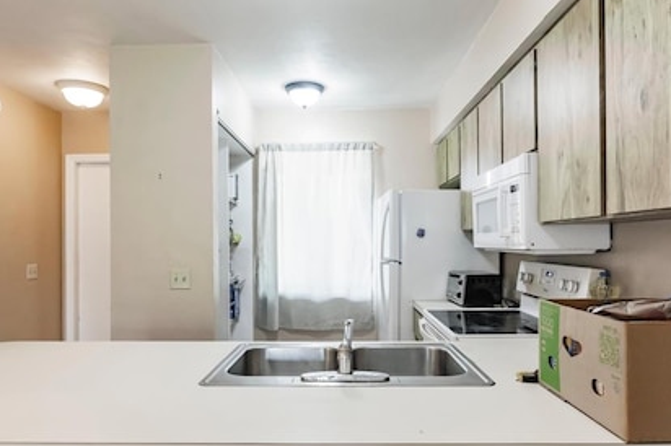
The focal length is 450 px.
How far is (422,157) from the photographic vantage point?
4.02m

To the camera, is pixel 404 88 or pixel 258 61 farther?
pixel 404 88

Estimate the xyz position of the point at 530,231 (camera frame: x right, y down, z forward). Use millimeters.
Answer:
(794, 39, 1837)

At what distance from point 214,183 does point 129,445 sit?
6.18ft

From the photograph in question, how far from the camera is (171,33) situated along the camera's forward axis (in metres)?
2.48

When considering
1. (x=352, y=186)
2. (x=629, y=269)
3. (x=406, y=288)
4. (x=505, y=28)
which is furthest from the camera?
(x=352, y=186)

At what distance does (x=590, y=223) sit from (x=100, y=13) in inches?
96.2

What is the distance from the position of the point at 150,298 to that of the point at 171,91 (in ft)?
3.86

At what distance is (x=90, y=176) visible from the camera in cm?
398

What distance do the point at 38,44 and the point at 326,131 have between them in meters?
2.15

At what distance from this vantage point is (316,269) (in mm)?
3898

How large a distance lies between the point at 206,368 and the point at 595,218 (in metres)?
1.34

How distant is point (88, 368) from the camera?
52.4 inches

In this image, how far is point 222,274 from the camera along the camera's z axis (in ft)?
9.38

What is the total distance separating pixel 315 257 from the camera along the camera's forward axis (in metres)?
3.91

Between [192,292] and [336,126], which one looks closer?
[192,292]

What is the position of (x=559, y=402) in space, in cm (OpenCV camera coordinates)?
(52, 42, 103)

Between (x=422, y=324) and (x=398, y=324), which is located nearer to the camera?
(x=422, y=324)

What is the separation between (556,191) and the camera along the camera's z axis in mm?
1687

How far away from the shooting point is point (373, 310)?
151 inches

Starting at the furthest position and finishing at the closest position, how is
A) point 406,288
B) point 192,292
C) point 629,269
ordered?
1. point 406,288
2. point 192,292
3. point 629,269

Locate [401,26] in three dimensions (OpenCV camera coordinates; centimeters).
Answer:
(35, -103, 244)

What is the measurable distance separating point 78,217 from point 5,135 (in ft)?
2.87
